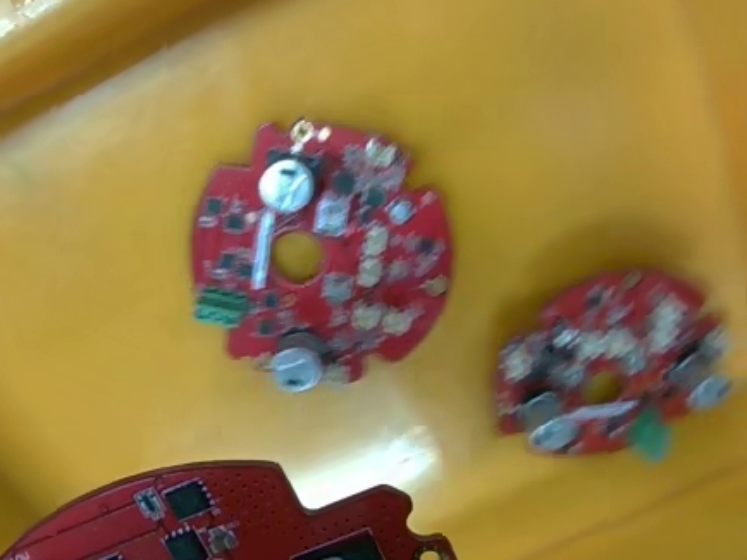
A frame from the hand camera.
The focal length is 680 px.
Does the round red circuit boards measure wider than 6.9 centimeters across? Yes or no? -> Yes
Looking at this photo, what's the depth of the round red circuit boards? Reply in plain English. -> The camera is separated from the round red circuit boards by 23.0 centimeters.
